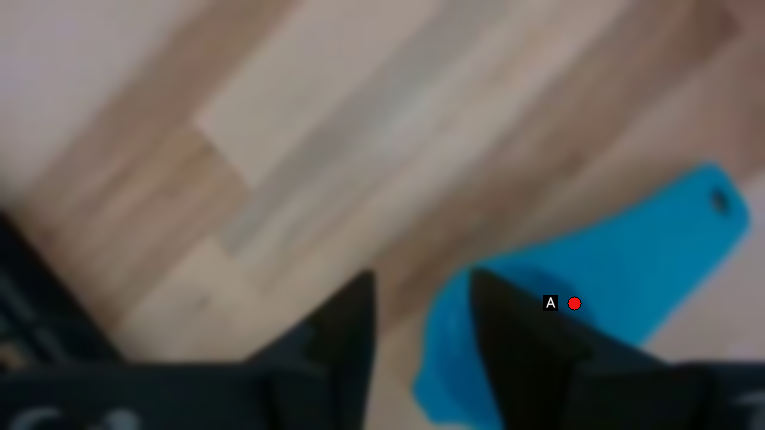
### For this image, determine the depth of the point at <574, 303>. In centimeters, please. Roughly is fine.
12

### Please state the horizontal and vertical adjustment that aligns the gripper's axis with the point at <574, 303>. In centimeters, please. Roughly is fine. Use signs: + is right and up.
[5, -1]

